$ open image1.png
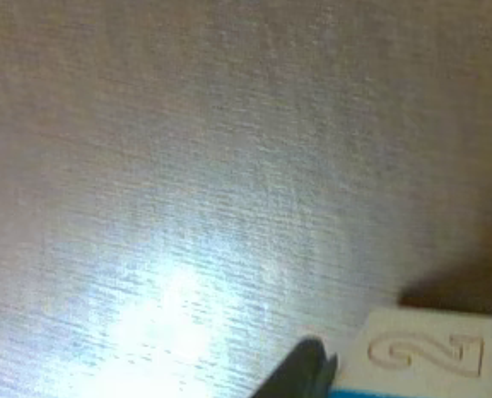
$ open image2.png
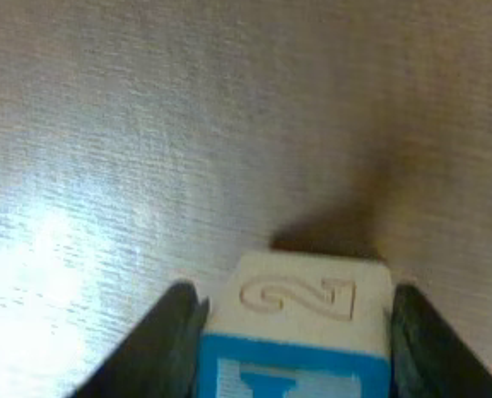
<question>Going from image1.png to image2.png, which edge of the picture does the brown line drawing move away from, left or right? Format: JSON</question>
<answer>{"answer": "right"}</answer>
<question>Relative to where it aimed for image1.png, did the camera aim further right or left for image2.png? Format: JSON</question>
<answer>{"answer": "right"}</answer>
